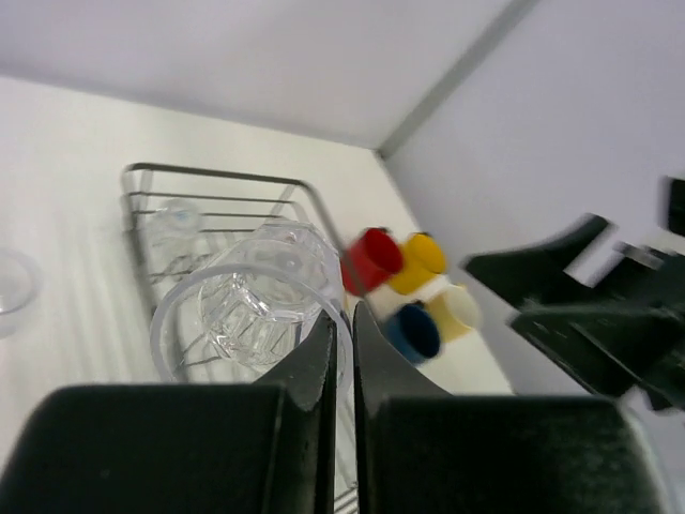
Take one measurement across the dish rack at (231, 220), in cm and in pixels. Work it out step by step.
Physical size ≈ 23.5 cm
Opposite edges: (129, 245), (305, 182)
Size in the image = √((305 − 129)² + (245 − 182)²) = 187 px
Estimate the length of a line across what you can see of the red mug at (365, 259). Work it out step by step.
Physical size ≈ 7.5 cm
Opposite edges: (354, 243), (382, 282)
Size in the image = √((382 − 354)² + (282 − 243)²) = 48 px
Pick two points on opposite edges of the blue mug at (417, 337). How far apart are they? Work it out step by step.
Physical size ≈ 8.4 cm
Opposite edges: (396, 313), (433, 356)
Size in the image = √((433 − 396)² + (356 − 313)²) = 57 px
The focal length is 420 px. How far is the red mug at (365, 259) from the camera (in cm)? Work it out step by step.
Distance from the camera = focal length × physical size ÷ size in the image = 420 × 7.5 ÷ 48 = 65.6 cm
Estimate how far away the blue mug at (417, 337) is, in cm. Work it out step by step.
Distance from the camera = focal length × physical size ÷ size in the image = 420 × 8.4 ÷ 57 = 61.9 cm
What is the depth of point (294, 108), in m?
0.817
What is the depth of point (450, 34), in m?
0.828
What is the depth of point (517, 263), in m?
0.330
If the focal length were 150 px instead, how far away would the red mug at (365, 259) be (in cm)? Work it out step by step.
Distance from the camera = focal length × physical size ÷ size in the image = 150 × 7.5 ÷ 48 = 23.4 cm
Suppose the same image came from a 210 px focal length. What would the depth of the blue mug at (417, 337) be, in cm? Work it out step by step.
Distance from the camera = focal length × physical size ÷ size in the image = 210 × 8.4 ÷ 57 = 30.9 cm
